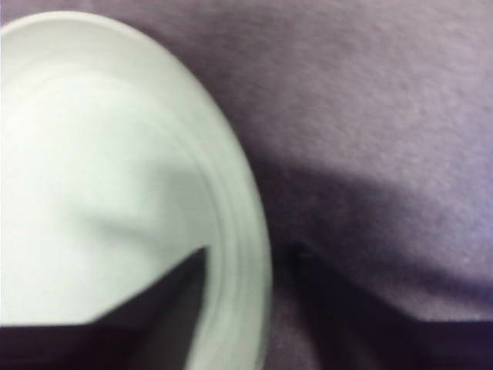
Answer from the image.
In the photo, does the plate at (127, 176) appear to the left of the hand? yes
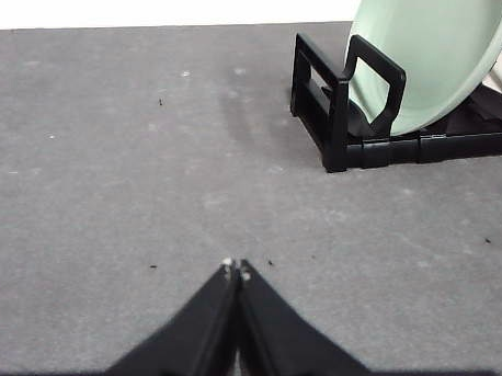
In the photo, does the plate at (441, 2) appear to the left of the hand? no
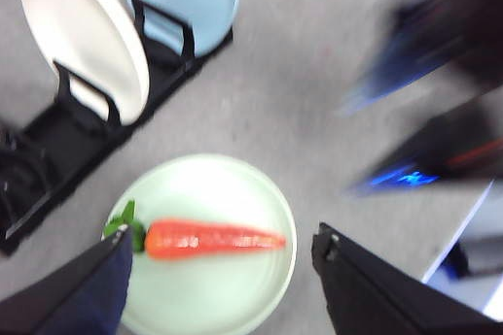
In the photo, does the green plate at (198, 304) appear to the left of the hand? yes
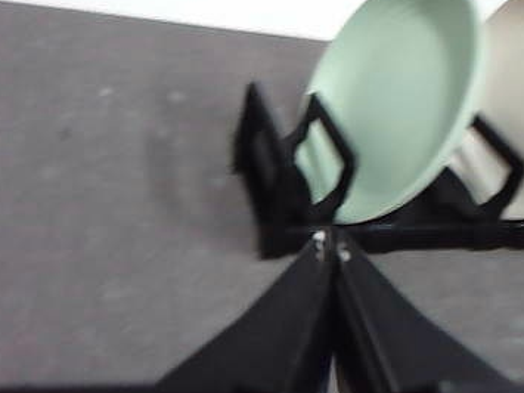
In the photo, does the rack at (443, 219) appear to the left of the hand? no
